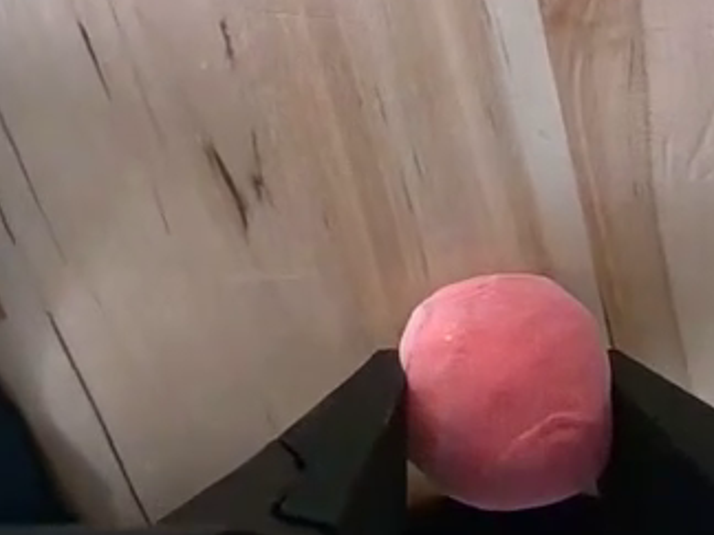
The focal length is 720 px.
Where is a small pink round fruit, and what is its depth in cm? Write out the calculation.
Pixel: (505, 390)
Opposite edges: (495, 274), (520, 510)
Apparent size = √((520 − 495)² + (510 − 274)²) = 237 px
True size ≈ 3.3 cm
Distance = focal length × true size / apparent size = 720 × 3.3 / 237 = 10.0 cm
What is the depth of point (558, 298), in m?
0.103
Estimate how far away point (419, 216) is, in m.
0.111
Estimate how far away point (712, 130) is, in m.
0.114
